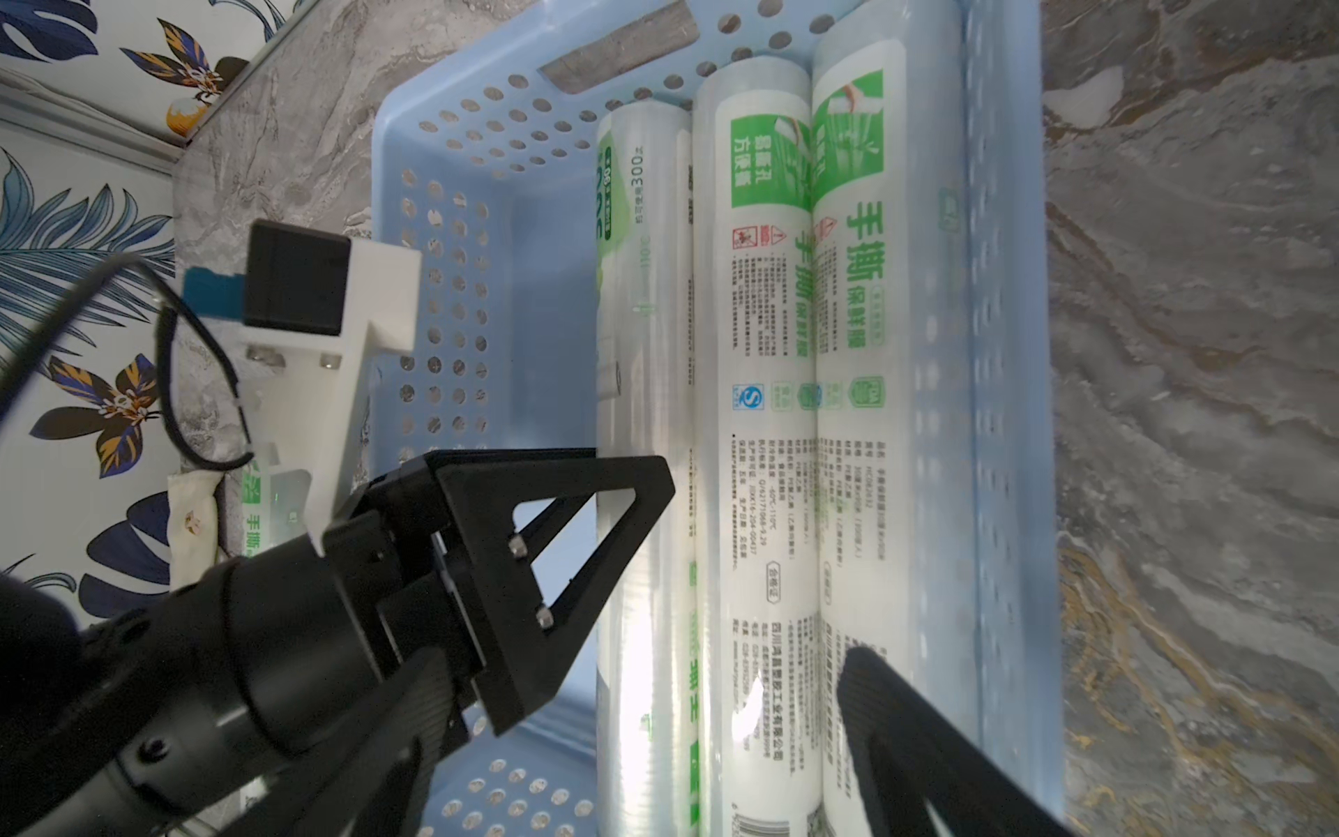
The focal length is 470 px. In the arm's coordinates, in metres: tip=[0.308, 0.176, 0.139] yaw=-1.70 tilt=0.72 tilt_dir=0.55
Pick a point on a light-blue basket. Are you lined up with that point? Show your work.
Light-blue basket: pixel (481, 141)
Where the gripper would land if lowered vertically: (762, 580)
Error right in the image ≈ -0.145 m
Error up in the image ≈ 0.193 m
Image right, in the arm's axes = (cos(yaw), sin(yaw)) = (cos(-1.70), sin(-1.70)) = (-0.129, -0.992)
Image up, in the arm's axes = (-sin(yaw), cos(yaw)) = (0.992, -0.129)
Move = error right · image right + error up · image up = -0.145 · (-0.129, -0.992) + 0.193 · (0.992, -0.129) = (0.210, 0.119) m
Target = tip + move = (0.308, 0.176) + (0.210, 0.119) = (0.518, 0.295) m
Length of the move = √(0.210² + 0.119²) = 0.241 m
Lined up (within 0.02 m)? 0.241 ≥ 0.02, so no
